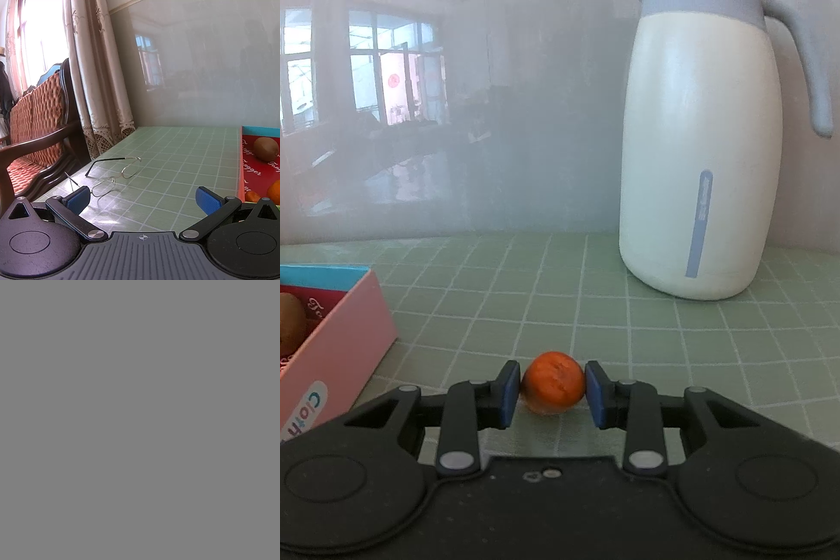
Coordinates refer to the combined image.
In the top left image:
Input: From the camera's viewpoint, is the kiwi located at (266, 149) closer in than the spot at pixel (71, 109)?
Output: yes
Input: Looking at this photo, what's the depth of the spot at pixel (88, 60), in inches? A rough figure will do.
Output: 20
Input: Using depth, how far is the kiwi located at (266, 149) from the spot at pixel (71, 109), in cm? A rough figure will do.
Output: 71
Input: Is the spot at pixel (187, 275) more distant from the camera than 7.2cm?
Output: no
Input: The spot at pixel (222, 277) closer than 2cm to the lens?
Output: no
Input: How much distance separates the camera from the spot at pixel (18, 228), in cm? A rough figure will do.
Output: 5
